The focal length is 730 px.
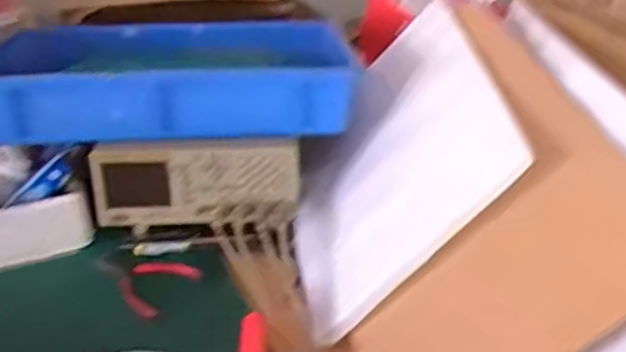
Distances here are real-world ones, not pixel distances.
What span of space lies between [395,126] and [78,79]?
32.3 cm

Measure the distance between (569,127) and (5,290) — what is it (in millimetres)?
595

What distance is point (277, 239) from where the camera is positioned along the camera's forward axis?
0.757 meters

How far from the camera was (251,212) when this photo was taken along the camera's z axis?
0.762 m

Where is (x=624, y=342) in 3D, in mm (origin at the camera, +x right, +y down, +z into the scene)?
(221, 118, 507)

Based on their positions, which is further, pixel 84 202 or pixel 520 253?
pixel 84 202

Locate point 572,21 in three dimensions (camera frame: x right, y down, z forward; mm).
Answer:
(247, -147, 682)

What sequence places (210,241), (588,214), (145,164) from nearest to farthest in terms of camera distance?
1. (588,214)
2. (145,164)
3. (210,241)

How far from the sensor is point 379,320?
658 millimetres

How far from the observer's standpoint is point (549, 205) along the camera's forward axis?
2.125 feet

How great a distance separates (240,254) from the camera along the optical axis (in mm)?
780

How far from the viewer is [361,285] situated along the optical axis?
0.678m

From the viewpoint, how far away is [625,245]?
662mm

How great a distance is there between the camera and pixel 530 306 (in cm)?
67.7

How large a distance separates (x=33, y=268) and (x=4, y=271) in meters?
0.029

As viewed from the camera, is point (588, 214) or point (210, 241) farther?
point (210, 241)

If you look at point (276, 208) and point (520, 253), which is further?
point (276, 208)

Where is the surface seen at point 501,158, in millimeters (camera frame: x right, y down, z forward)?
(157, -15, 599)

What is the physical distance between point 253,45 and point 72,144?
1.027 feet

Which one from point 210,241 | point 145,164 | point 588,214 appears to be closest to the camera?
point 588,214

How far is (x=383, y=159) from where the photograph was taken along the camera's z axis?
76.2 cm

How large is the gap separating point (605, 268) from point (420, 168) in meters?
0.196

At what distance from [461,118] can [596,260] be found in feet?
0.598
